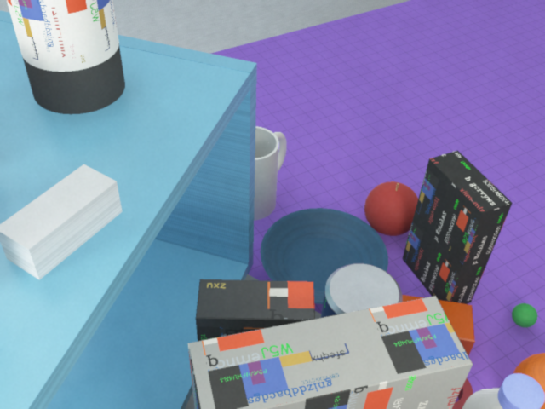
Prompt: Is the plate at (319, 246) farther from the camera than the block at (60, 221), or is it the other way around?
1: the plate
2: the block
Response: 1

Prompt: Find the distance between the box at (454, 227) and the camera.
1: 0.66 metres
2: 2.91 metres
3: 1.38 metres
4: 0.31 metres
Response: 1

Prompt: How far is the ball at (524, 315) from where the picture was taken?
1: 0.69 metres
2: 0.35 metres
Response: 1

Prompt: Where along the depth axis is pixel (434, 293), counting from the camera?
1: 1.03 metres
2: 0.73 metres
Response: 2

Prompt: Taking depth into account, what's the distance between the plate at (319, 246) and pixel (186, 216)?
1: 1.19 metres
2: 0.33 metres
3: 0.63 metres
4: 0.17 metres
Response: 4

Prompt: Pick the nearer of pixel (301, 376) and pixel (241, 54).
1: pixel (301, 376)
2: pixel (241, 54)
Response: 1

